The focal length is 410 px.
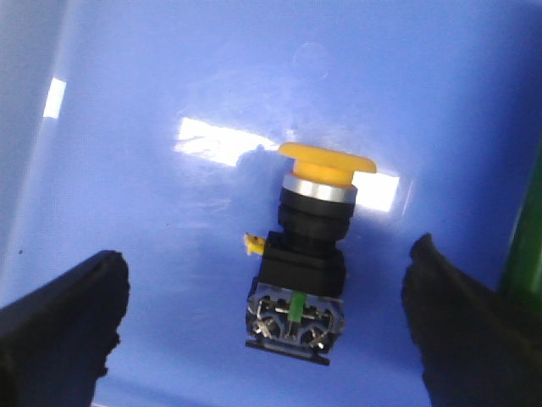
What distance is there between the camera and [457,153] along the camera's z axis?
175 millimetres

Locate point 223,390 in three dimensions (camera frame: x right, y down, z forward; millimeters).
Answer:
(-22, 92, 188)

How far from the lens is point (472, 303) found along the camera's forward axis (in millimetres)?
79

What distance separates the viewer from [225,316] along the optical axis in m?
0.185

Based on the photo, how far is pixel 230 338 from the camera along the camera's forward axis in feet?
0.610

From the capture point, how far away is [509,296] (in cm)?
12.5

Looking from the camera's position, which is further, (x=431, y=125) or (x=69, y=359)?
(x=431, y=125)

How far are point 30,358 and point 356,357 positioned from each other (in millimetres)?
148

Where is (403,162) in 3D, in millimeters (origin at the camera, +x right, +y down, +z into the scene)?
(56, -10, 178)

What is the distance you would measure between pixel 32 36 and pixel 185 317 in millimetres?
134

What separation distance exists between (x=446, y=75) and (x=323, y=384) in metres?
0.144

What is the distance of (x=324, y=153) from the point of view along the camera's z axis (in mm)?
149

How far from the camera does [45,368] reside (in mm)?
70

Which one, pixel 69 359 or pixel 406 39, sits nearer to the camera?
pixel 69 359

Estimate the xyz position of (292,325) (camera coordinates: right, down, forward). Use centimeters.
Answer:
(0.8, 5.2, 15.4)

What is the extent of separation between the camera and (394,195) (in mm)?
178

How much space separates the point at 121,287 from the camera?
0.325ft

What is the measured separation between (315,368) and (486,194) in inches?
4.12

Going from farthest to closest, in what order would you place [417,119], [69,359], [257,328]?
[417,119]
[257,328]
[69,359]

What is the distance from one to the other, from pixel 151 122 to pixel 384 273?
0.121m

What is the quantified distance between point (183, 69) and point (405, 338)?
152 millimetres

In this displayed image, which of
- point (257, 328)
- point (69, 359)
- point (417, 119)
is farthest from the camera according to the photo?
point (417, 119)

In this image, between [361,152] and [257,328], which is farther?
[361,152]
